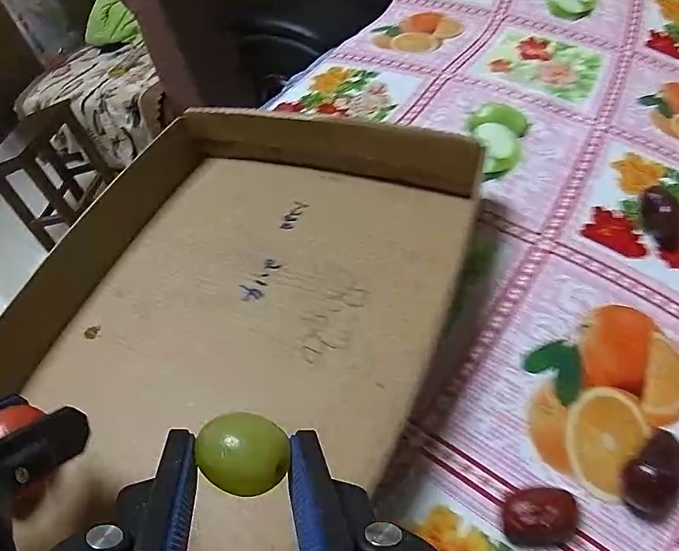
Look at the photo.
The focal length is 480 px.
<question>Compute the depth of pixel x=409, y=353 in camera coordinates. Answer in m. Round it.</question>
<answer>around 0.21 m</answer>
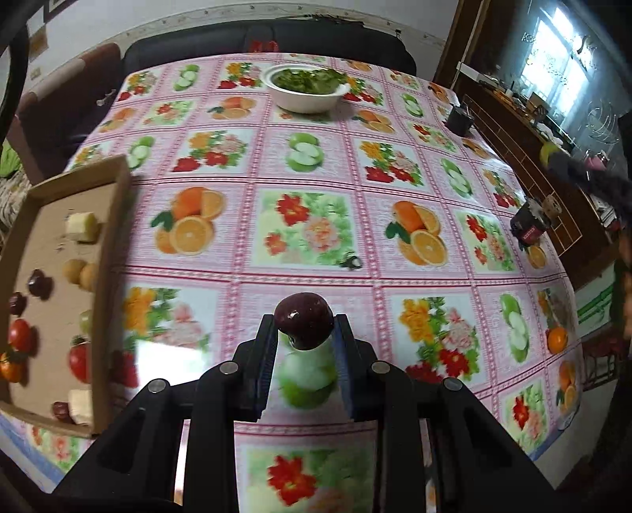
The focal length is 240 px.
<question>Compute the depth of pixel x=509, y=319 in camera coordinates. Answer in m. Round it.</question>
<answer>around 0.20 m</answer>
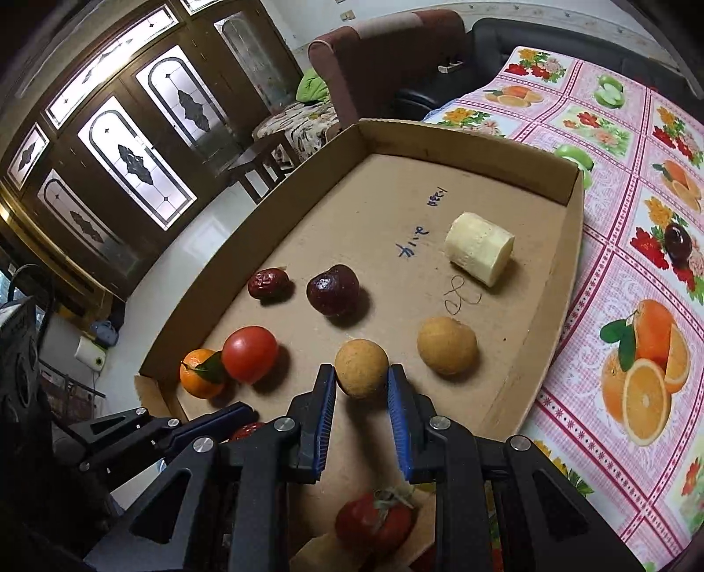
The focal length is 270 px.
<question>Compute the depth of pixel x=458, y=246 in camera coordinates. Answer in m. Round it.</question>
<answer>around 0.14 m</answer>
